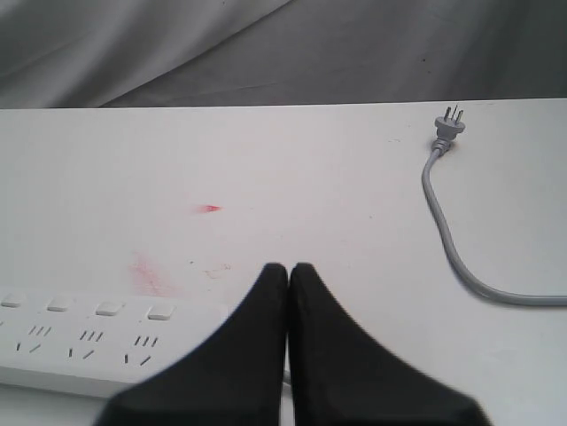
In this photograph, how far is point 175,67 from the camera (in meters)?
1.27

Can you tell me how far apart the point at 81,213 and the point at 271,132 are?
0.27m

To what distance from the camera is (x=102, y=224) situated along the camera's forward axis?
463 mm

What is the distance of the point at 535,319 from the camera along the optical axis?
0.31 m

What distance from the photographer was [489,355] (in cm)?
28.9

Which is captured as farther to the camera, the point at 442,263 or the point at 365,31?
the point at 365,31

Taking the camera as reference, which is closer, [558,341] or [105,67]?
[558,341]

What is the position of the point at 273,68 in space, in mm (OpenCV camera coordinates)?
(-26, -347, 1215)

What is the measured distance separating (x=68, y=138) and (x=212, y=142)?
0.24m

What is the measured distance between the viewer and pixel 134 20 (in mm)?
1208

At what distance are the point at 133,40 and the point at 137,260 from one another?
100.9 cm

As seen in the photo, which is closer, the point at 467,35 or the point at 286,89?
the point at 467,35

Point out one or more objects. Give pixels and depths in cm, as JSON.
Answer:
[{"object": "plug", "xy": [448, 123], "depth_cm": 51.2}, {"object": "power strip", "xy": [81, 342], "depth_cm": 30.8}]

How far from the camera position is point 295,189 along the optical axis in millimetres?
484

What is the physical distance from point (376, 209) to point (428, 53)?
0.83m

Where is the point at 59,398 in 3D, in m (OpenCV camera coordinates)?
(-0.150, 0.137, 0.297)

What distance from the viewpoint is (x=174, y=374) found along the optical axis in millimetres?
64

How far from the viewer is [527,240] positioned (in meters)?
0.38
